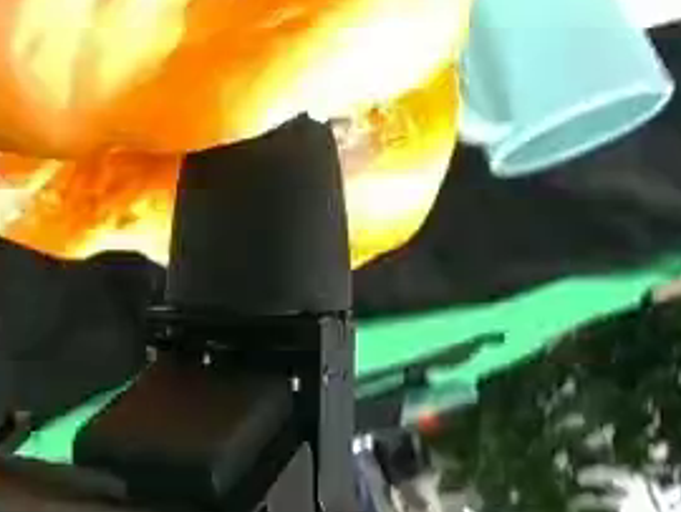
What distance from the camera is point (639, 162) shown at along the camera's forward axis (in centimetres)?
99.4

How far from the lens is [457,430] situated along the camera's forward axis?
4041 mm

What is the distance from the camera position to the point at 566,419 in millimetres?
3880

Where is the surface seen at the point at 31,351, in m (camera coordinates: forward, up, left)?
(0.755, -0.076, 0.243)

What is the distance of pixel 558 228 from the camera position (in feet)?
3.129

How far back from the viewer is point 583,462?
3.916 m

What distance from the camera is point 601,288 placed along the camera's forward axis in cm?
102.8

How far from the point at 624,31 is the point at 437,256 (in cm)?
48.0

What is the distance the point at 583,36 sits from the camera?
422mm

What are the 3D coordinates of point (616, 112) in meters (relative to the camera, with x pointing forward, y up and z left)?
(0.450, 0.062, -0.118)

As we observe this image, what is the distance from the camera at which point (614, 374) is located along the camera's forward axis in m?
3.815

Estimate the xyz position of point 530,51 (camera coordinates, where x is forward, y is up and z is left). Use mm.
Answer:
(419, 83, -76)

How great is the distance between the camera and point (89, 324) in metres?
0.781
